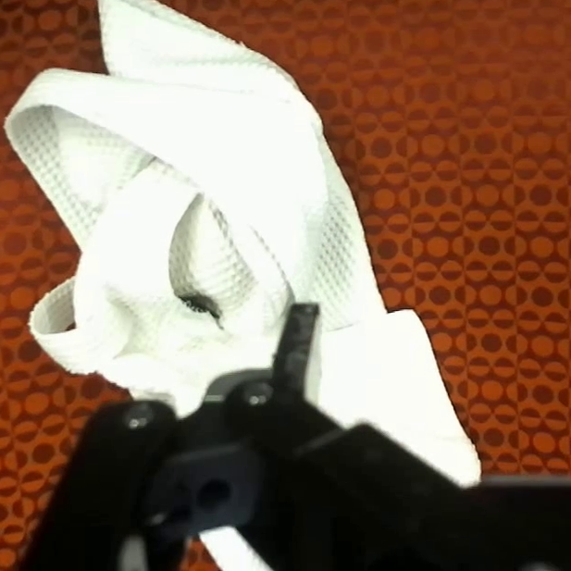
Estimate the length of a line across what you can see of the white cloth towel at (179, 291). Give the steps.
Actual size ≈ 17.4 cm
Edge pixels: (51, 356), (354, 205)
Size in pixels = √((354 − 51)² + (356 − 205)²) = 339 px
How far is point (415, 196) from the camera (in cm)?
39.8
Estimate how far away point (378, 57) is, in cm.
38.7
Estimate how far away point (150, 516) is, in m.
0.09
